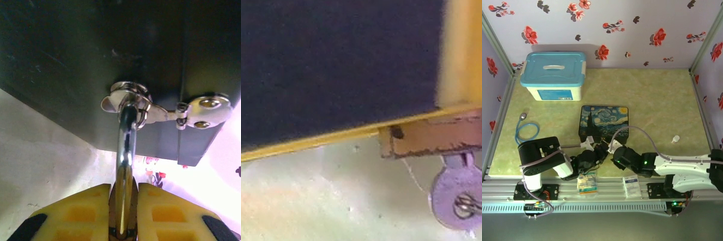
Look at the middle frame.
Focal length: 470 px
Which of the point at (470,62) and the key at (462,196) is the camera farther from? The key at (462,196)
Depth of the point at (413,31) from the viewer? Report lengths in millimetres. 63 millimetres
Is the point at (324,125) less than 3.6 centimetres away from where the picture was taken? Nope
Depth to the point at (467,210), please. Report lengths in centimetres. 10 centimetres
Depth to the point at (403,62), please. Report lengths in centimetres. 6 centimetres
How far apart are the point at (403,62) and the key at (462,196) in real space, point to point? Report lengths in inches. 2 inches
